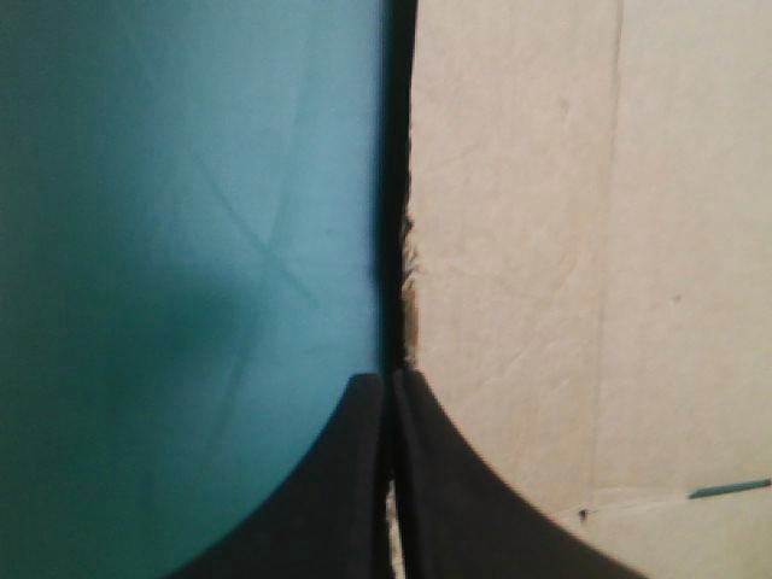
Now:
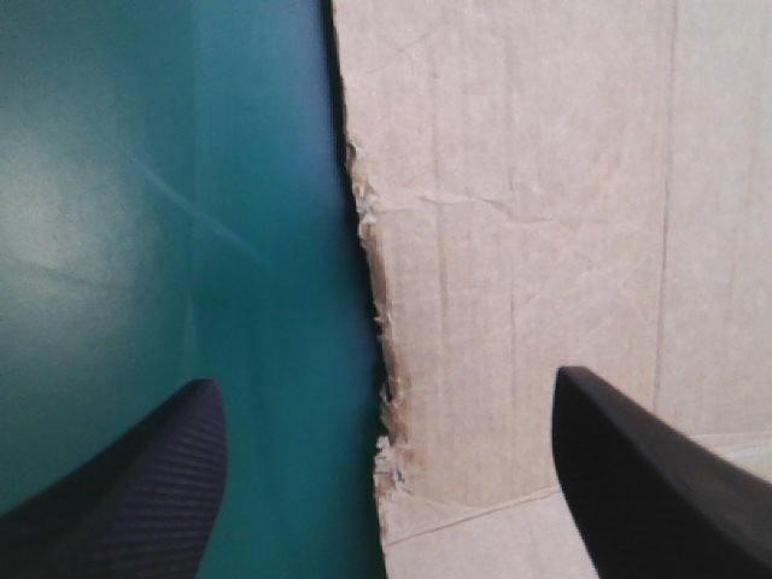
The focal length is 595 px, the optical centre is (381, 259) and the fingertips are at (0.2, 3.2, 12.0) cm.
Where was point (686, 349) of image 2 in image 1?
[614, 414]
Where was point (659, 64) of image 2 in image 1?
[602, 203]
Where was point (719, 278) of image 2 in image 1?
[634, 361]
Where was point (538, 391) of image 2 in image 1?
[516, 435]
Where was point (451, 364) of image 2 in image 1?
[457, 403]
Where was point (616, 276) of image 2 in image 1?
[571, 349]
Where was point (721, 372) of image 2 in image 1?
[637, 435]
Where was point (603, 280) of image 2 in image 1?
[563, 351]
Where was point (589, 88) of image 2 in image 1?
[560, 210]
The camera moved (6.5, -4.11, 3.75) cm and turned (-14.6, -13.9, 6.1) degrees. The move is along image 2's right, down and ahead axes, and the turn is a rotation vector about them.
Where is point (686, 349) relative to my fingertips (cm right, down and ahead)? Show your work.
In image 1: (614, 414)
Lens distortion: small
Without the rotation = (614, 414) rotated by (14.6, 13.9, -6.1) degrees = (801, 233)
Disparity in y = 233 - 349 = -116 px
Pixels from centre = 233 - 259 = -26 px
Depth = (focal length * move down - pixels from centre * move ahead) / disparity = (595 * (-4.11) - (-26) * 3.75) / (-116) = (-2445.45 - (-97.5)) / (-116) = -2347.95 / (-116) = 20.2 cm
Right of the camera = (x - centre x) * depth / focal length = (686 - 381) * 20.2 / 595 = 10.4 cm
Down from the camera = (y - centre y) * depth / focal length = (349 - 259) * 20.2 / 595 = 3.1 cm
From the fingertips = (right, down, depth) - fingertips = (10.4, 3.1, 20.2) - (0.2, 3.2, 12.0) = (10.2, -0.1, 8.2) cm
Is that point where the fingertips would close? no
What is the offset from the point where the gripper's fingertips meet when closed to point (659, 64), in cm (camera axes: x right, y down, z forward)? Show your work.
In image 1: (602, 203)
Lens distortion: small
Without the rotation = (602, 203) rotated by (14.6, 13.9, -6.1) degrees = (793, -15)
Disparity in x = 793 - 659 = 134 px
Pixels from centre = 793 - 381 = 412 px
Depth = (focal length * move right - pixels from centre * move ahead) / disparity = (595 * 6.5 - 412 * 3.75) / 134 = (3867.5 - 1545) / 134 = 2322.5 / 134 = 17.3 cm
Right of the camera ~ 8.0 cm
Down from the camera ~ -5.6 cm
From the fingertips = (right, down, depth) - fingertips = (8.0, -5.6, 17.3) - (0.2, 3.2, 12.0) = (7.8, -8.8, 5.3) cm
Is that point where the fingertips would close? no
